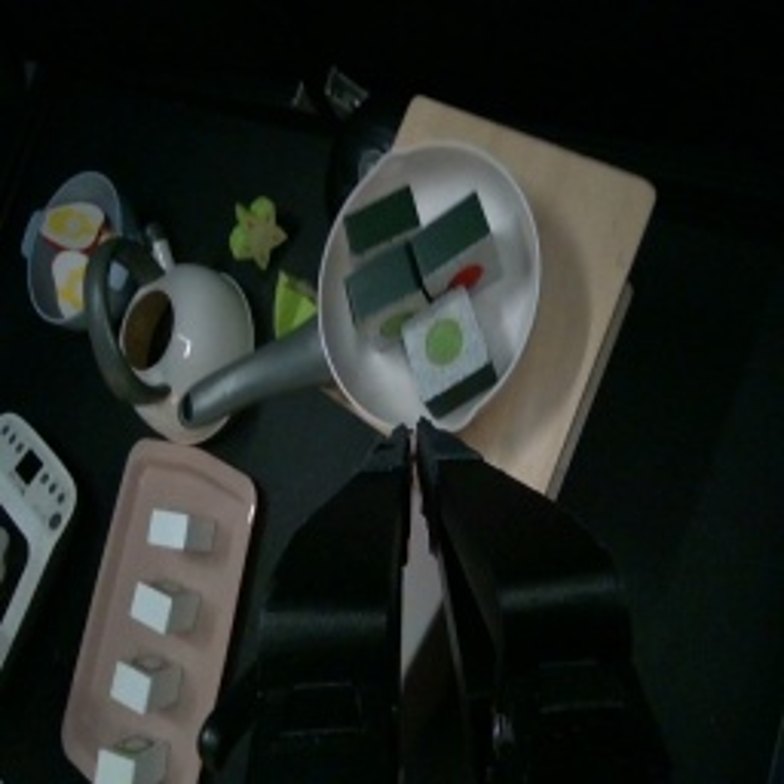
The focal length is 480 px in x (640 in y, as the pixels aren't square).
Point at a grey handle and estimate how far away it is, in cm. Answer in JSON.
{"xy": [261, 369], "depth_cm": 26.7}
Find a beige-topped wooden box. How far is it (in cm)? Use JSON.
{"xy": [598, 231], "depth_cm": 25.2}
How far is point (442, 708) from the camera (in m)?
0.34
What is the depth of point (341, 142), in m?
0.40
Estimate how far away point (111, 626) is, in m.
0.45
